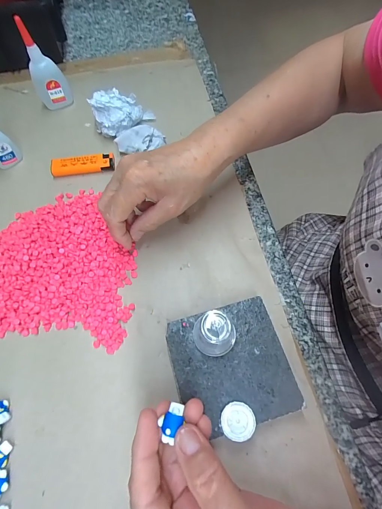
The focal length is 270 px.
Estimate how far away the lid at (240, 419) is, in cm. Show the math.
Endpoints: (238, 401), (238, 442)
Physical size ≈ 3.3 cm
Apparent size = 442 − 401 = 41 px
Depth = focal length × physical size / apparent size = 270 × 3.3 / 41 = 21.7 cm
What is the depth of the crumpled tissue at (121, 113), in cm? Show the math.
Endpoints: (100, 134), (151, 111)
Physical size ≈ 7.7 cm
Apparent size = √((151 − 100)² + (134 − 111)²) = 56 px
Depth = focal length × physical size / apparent size = 270 × 7.7 / 56 = 37.1 cm
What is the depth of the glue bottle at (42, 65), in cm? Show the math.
Endpoints: (16, 15), (63, 108)
Physical size ≈ 14.8 cm
Apparent size = √((63 − 16)² + (108 − 15)²) = 104 px
Depth = focal length × physical size / apparent size = 270 × 14.8 / 104 = 38.4 cm
